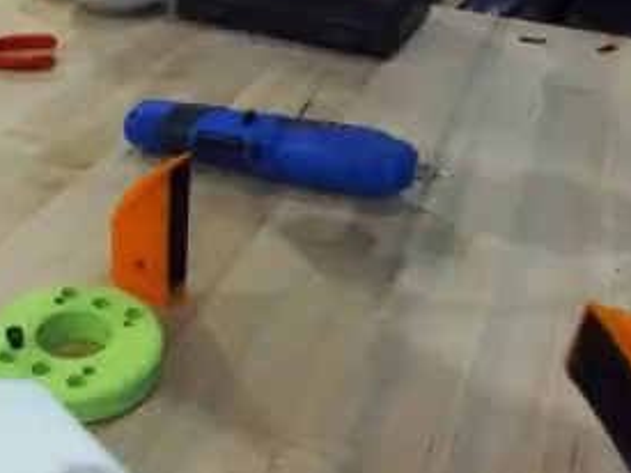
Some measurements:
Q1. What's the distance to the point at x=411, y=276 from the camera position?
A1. About 51.1 cm.

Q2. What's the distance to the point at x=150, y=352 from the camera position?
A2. About 39.3 cm.

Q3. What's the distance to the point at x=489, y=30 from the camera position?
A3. About 91.5 cm.

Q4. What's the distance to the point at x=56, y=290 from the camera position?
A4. About 42.3 cm.

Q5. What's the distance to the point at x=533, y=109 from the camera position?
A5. About 74.9 cm.

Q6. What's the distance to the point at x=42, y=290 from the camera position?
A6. About 42.2 cm.

